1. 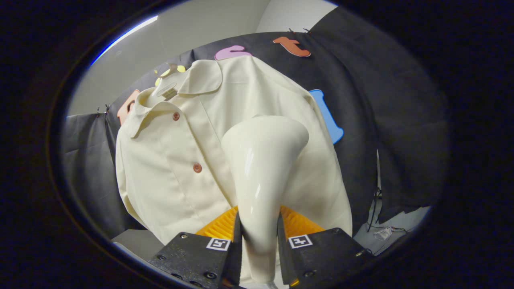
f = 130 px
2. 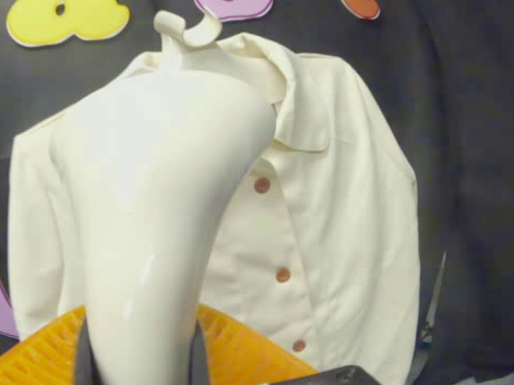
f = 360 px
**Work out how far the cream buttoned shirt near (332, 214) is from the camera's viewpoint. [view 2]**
About 34.0 cm

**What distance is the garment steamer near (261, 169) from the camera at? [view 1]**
About 10.6 cm

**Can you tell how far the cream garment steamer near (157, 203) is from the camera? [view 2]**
About 10.8 cm

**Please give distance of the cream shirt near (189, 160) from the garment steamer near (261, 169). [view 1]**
About 10.1 cm

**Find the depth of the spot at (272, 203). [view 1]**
About 10.3 cm

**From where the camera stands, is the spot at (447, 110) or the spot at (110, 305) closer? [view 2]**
The spot at (110, 305)

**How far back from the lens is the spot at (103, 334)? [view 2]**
About 10.1 cm

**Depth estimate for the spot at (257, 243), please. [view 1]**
About 9.1 cm

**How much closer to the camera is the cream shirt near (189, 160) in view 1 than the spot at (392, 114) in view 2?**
68.4 cm

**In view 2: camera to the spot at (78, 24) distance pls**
About 49.9 cm

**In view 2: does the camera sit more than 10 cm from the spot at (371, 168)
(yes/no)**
Yes

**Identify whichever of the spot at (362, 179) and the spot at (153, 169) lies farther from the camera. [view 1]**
The spot at (362, 179)

